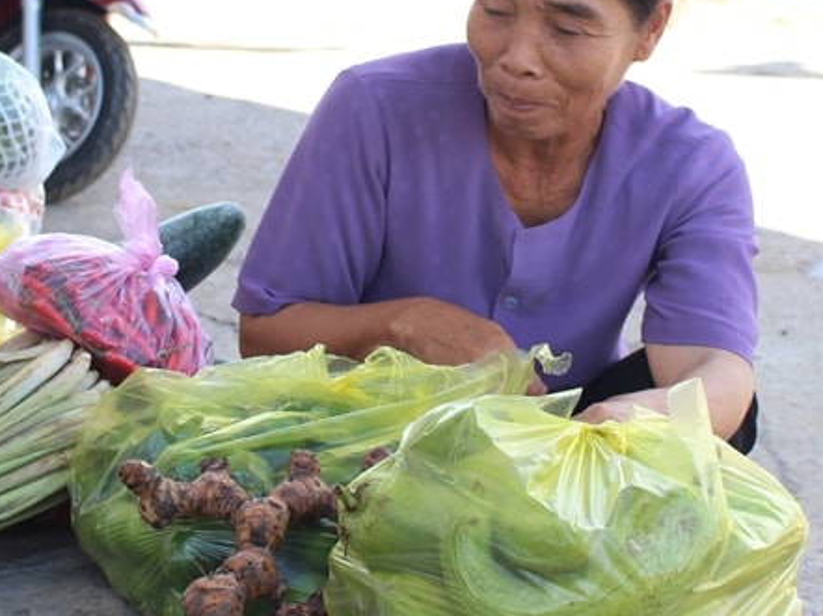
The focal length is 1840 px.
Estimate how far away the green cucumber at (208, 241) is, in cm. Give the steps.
Edge pixels: (163, 252), (244, 212)
True span: about 17.8 cm
Span in the image = sqrt((244 - 163)^2 + (252 - 212)^2) = 90 px
Depth = focal length * true span / span in the image = 1840 * 17.8 / 90 = 363.9 cm
